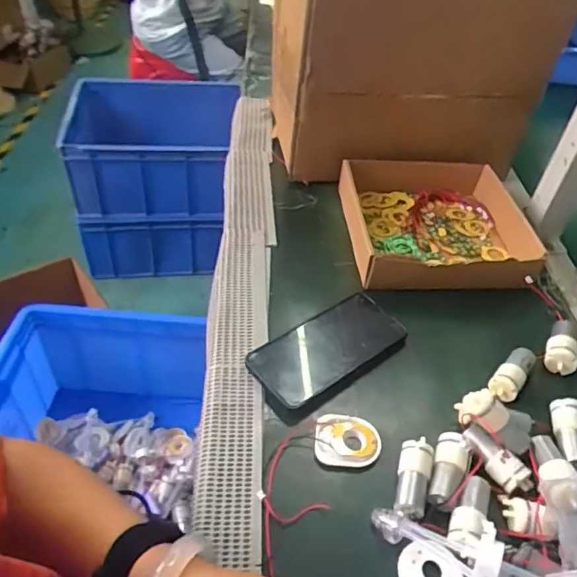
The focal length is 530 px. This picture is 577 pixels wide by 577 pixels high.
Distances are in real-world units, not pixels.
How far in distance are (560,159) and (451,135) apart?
146mm

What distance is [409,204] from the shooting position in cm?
72.7

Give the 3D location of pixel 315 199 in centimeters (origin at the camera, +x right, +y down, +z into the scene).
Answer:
(3.7, -12.4, 73.4)

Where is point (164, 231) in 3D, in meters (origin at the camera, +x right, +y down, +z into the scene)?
(-0.356, -0.164, 1.513)

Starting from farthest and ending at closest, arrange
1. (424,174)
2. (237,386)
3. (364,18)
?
(424,174) → (364,18) → (237,386)

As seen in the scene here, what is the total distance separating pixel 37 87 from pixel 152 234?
135.3cm

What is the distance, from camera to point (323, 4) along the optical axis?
54.0cm

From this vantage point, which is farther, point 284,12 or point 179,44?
point 179,44

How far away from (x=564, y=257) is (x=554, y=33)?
27.6 centimetres

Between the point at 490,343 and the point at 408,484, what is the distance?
0.209 metres

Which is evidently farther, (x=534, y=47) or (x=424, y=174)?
(x=424, y=174)

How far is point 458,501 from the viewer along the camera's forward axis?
0.420 meters

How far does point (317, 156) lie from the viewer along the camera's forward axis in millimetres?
767

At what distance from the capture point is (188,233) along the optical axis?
1.534 metres

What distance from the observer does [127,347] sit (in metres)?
0.974

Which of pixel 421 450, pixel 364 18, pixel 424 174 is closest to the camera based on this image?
pixel 421 450

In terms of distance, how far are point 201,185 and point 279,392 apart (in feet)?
3.384

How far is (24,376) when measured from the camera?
0.927 meters

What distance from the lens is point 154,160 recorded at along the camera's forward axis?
1.351 meters

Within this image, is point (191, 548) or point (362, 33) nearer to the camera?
point (191, 548)

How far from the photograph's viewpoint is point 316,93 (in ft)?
2.172

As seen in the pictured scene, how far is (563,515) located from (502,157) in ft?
1.705

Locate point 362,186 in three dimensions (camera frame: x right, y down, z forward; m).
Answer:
(0.105, -0.144, 0.744)
